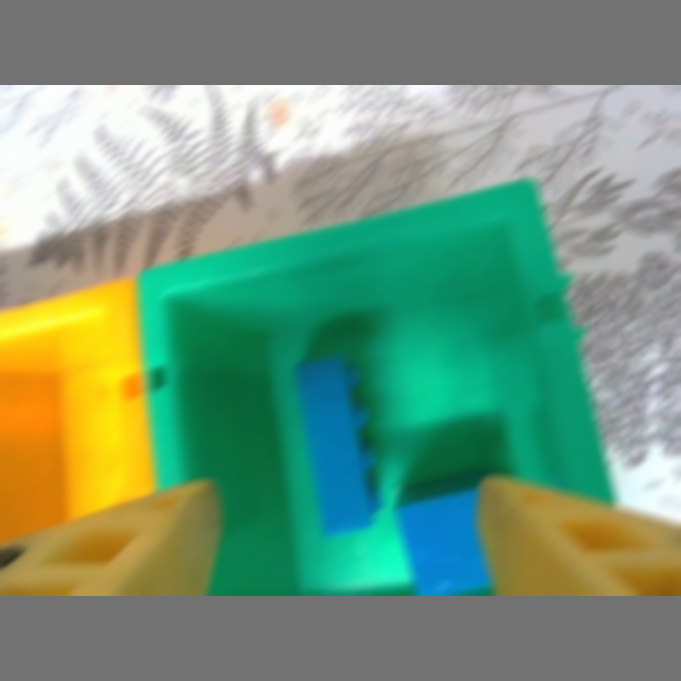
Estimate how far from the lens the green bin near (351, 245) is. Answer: Around 11.6 centimetres.
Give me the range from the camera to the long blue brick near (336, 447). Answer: Estimated at 16.2 centimetres.
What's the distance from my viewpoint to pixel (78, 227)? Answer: Its depth is about 23.5 centimetres.
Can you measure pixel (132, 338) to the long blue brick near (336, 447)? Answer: It comes to 8.3 centimetres.
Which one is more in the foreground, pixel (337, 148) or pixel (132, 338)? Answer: The nearer one is pixel (132, 338).
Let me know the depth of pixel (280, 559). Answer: Looks like 16.6 centimetres.
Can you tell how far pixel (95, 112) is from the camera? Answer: The camera is 24.1 centimetres from pixel (95, 112).
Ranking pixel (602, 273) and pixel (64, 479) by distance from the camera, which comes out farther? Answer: Farther: pixel (64, 479)
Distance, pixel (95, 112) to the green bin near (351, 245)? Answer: Around 22.2 centimetres, point to point.
